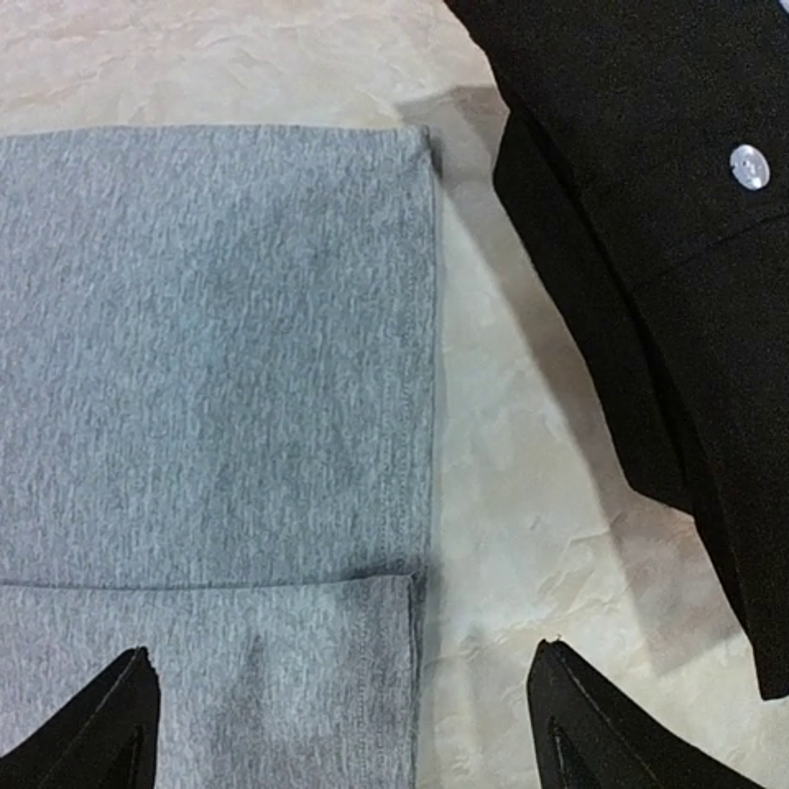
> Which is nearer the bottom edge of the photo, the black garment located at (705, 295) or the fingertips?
the fingertips
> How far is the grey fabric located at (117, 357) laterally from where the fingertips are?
left by 8.4cm
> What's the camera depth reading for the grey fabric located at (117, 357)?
~20.1cm
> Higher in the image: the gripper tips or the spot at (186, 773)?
the gripper tips
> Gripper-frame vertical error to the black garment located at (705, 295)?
up by 6.1cm
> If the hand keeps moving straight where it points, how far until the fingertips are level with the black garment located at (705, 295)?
~4.9cm
